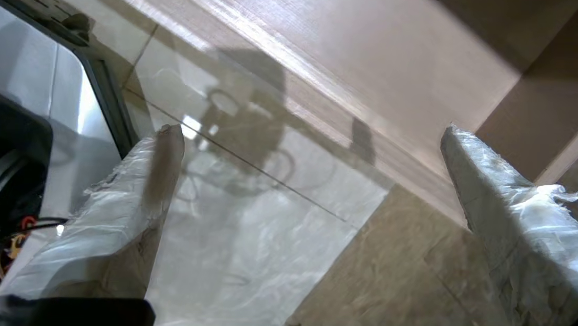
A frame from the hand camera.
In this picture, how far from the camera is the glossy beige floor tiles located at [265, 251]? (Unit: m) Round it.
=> 0.67
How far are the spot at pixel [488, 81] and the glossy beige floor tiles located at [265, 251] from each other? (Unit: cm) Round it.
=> 48
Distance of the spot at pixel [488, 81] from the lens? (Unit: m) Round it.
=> 0.41
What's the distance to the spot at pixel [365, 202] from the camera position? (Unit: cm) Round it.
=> 69
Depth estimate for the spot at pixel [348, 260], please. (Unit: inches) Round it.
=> 27
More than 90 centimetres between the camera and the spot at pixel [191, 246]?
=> no
